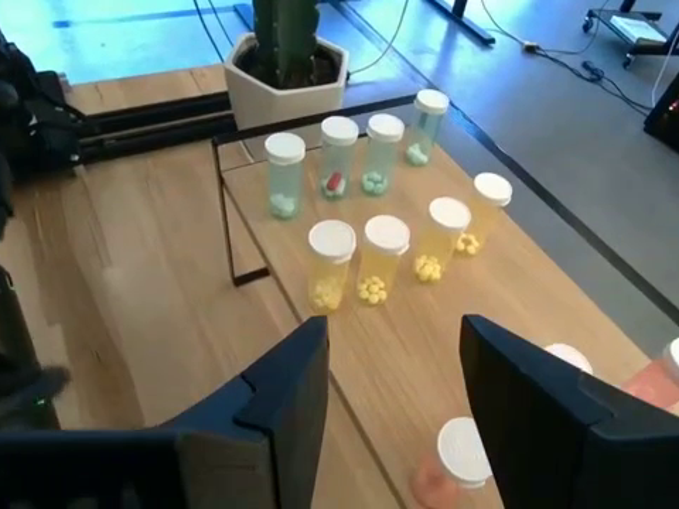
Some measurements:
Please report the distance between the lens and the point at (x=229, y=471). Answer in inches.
about 1.8 in

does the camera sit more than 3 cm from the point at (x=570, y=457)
yes

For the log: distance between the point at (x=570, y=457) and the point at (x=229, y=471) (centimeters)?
about 4.6 cm

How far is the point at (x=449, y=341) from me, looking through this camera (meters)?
about 0.292 m

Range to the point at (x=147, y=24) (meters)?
about 2.505 m

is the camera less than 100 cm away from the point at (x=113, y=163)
yes

